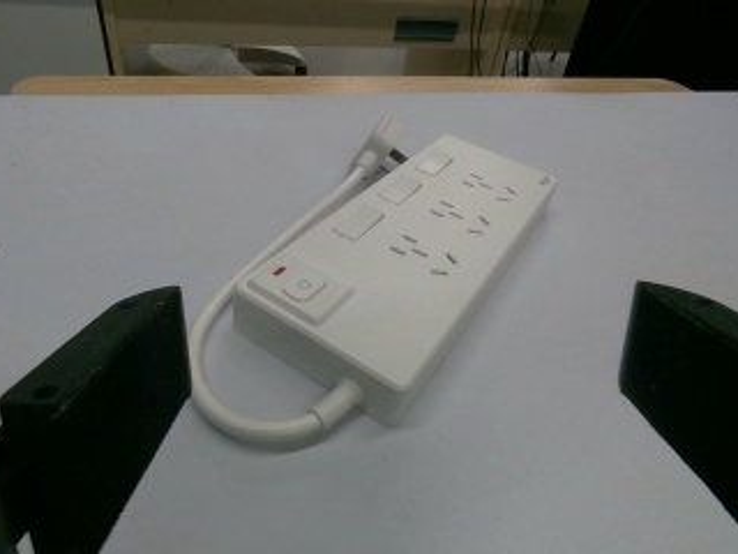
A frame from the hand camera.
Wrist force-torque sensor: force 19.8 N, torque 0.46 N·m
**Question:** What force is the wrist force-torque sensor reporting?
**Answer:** The wrist force-torque sensor is reporting a force of 19.8 N.

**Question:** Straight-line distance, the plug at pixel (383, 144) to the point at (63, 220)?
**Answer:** Close to 19.0 centimetres.

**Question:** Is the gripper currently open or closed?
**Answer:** The gripper is open.

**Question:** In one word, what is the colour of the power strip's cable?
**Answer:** White

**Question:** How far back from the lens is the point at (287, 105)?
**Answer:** Roughly 41.1 centimetres from the viewpoint.

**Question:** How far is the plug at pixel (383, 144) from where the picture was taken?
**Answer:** Estimated at 31.9 centimetres.

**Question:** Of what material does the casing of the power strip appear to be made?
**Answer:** Hard, smooth plastic

